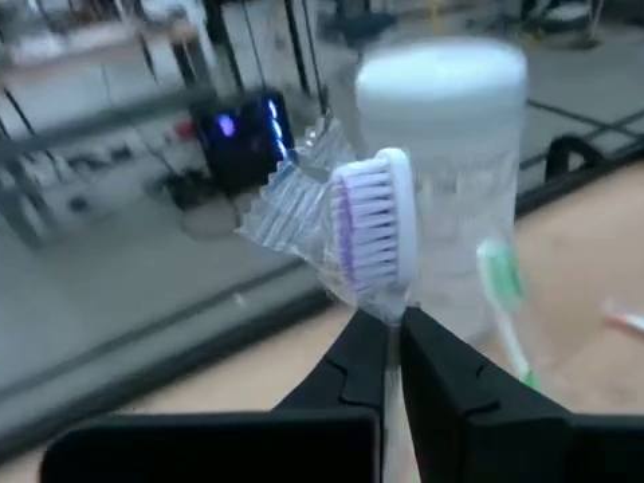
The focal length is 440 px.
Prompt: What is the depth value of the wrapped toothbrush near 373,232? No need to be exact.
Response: 0.09 m.

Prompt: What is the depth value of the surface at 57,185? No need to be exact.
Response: 2.63 m.

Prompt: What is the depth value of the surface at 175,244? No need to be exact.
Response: 2.20 m.

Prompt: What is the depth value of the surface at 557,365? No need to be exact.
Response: 0.32 m.

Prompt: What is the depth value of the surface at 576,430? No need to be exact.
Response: 0.03 m.

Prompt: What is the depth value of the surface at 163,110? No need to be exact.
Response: 2.37 m.

